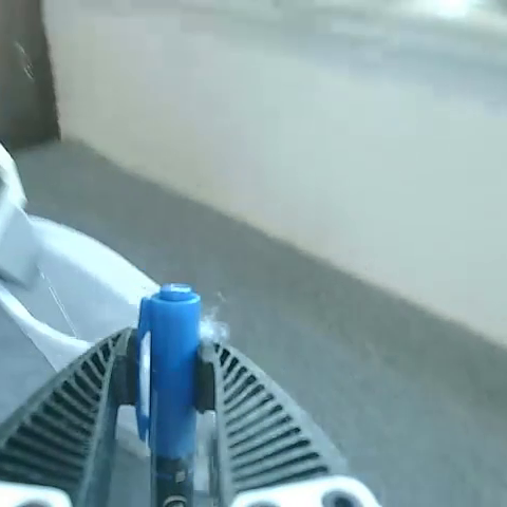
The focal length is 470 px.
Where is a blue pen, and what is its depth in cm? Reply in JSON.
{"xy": [169, 314], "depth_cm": 12.5}
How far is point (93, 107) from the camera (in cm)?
74.1
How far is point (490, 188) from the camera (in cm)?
43.7
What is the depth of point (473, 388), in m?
0.445
